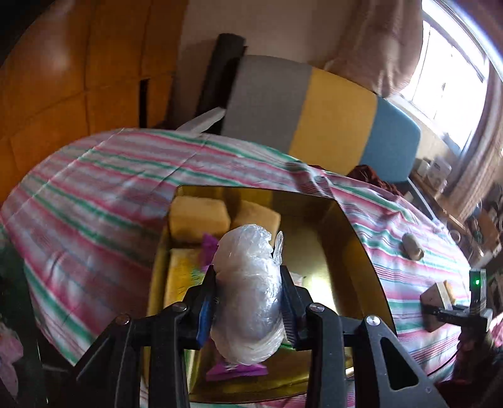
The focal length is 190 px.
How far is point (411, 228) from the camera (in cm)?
44.1
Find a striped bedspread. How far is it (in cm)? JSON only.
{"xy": [82, 220], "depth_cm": 24.6}
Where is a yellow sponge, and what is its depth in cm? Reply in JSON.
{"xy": [192, 217], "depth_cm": 23.7}
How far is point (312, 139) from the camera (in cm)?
87.1
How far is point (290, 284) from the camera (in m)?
0.10
